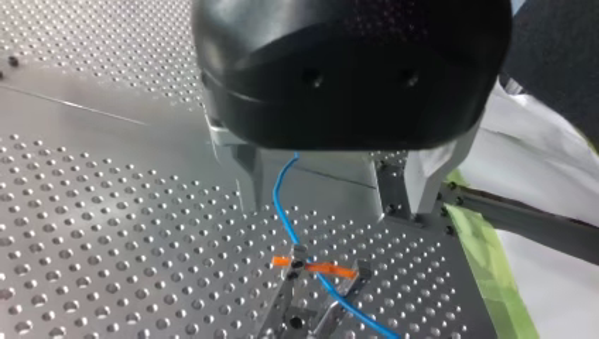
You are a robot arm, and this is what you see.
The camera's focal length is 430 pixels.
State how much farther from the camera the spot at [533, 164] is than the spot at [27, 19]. 7 in
